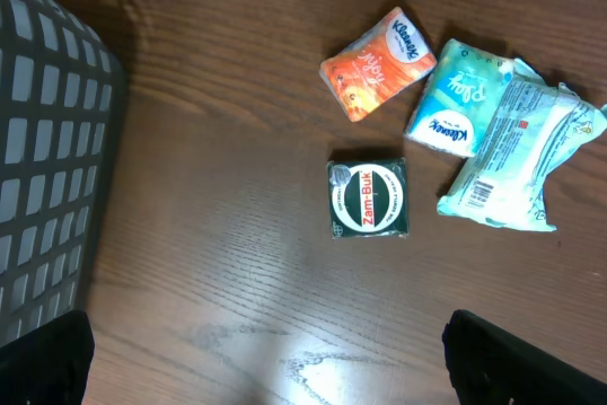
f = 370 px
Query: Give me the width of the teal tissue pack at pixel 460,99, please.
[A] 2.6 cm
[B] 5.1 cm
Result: B
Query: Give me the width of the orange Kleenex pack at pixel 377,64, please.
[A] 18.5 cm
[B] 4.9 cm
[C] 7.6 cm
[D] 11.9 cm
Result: B
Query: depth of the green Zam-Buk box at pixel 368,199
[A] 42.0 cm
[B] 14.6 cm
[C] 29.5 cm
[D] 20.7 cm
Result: C
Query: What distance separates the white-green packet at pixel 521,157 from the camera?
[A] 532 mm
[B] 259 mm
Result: B
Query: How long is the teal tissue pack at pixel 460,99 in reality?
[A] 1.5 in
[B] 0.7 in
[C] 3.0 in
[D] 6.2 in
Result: C
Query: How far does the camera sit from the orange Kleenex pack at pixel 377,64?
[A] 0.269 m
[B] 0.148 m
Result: A
